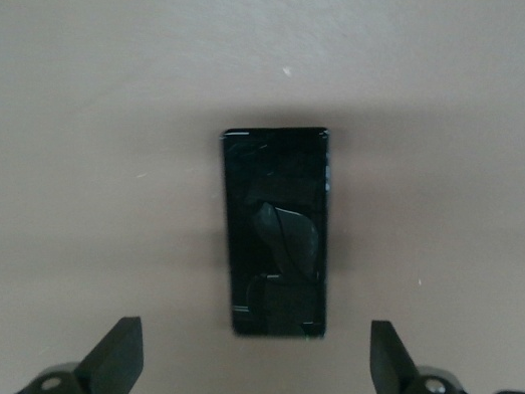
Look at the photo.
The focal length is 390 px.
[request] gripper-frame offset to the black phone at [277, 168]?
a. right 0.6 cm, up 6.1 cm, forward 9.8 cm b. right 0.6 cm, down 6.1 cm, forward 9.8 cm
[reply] a.
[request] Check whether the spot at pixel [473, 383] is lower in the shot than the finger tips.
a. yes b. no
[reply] a.
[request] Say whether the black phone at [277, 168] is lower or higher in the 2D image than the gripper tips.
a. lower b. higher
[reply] b.
